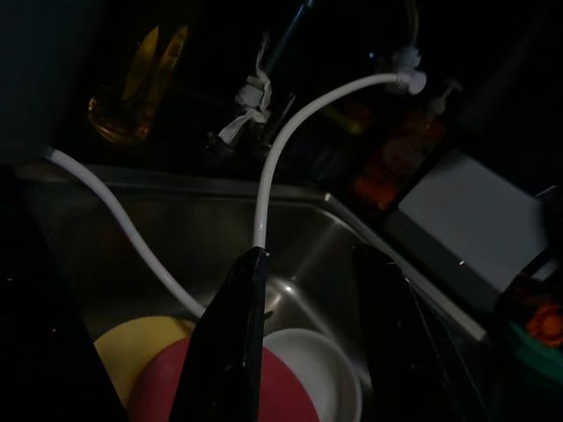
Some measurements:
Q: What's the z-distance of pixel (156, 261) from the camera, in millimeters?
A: About 288 millimeters.
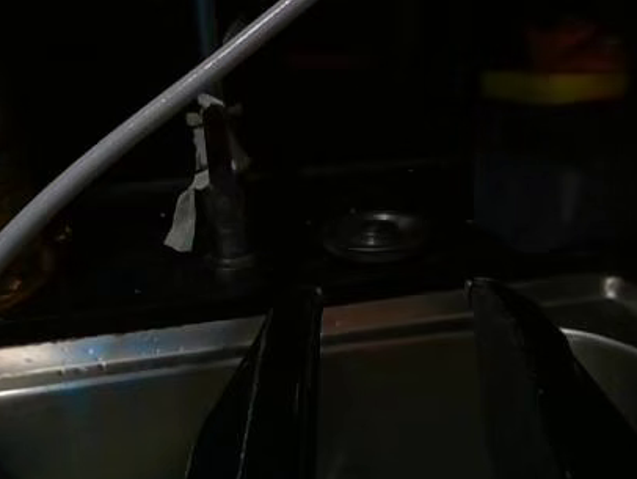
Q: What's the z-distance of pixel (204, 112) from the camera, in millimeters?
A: About 356 millimeters.
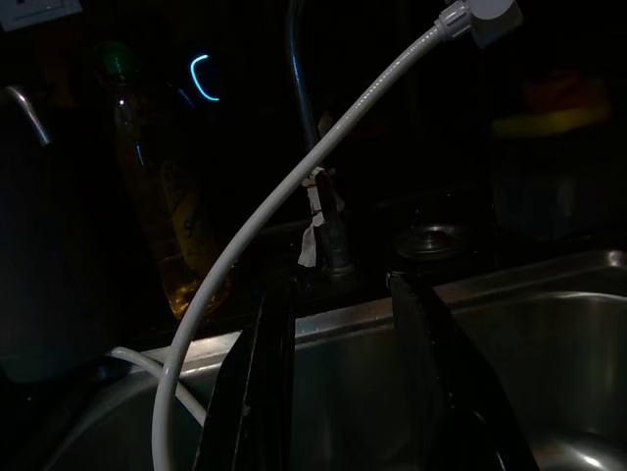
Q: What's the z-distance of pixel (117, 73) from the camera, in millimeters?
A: About 353 millimeters.
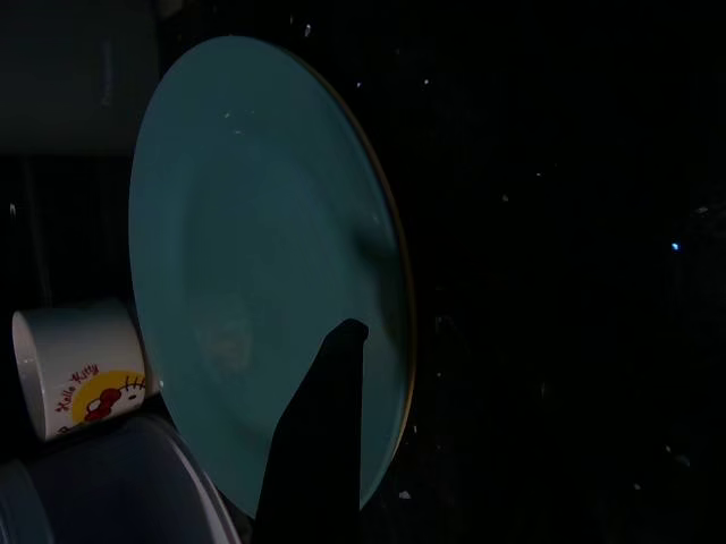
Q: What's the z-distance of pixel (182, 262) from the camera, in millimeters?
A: About 239 millimeters.
